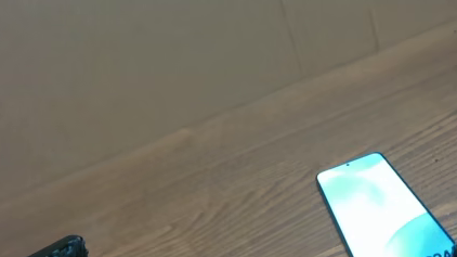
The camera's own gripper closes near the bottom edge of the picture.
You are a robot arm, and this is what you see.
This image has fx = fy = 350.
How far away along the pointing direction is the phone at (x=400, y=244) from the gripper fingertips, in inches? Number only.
5
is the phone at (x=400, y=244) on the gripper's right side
Yes.
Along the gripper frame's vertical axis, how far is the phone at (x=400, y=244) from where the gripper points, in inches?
down by 5
